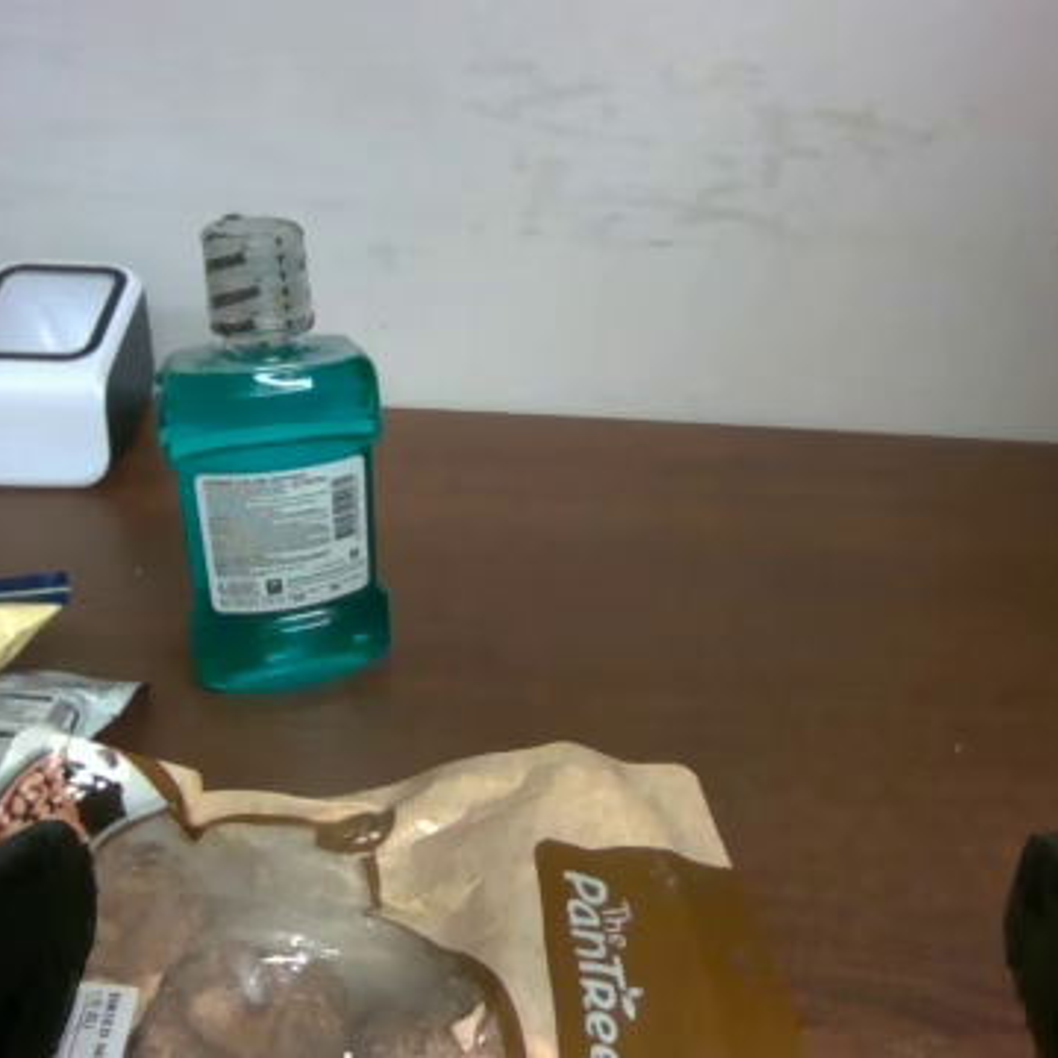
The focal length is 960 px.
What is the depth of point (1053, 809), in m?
0.343
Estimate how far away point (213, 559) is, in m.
0.340
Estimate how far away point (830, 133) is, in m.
0.556
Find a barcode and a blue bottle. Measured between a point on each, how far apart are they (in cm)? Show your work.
Barcode: at (351, 480), depth ≈ 34.5 cm
Blue bottle: at (271, 392), depth ≈ 31.6 cm
Difference in the image plane ≈ 3.5 cm
Depth difference = 34.5 - 31.6 = 2.9 cm
Distance = sqrt(difference in the image plane^2 + depth difference^2) = sqrt(3.5^2 + 2.9^2) = 4.5 cm
